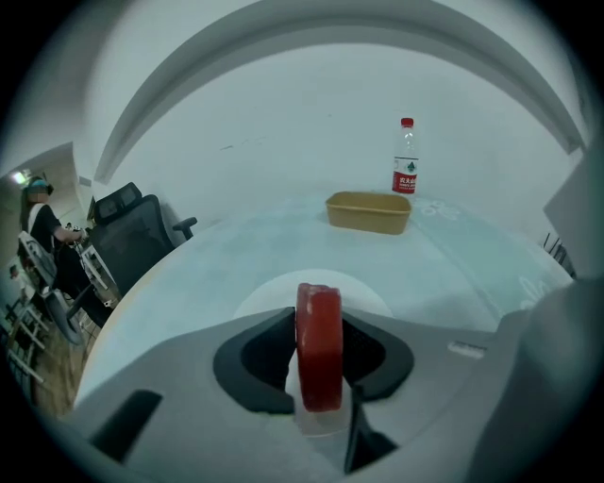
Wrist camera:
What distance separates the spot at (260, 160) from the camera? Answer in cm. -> 54.4
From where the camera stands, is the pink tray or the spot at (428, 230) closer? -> not in view
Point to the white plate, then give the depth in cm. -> (269, 291), 15.6 cm
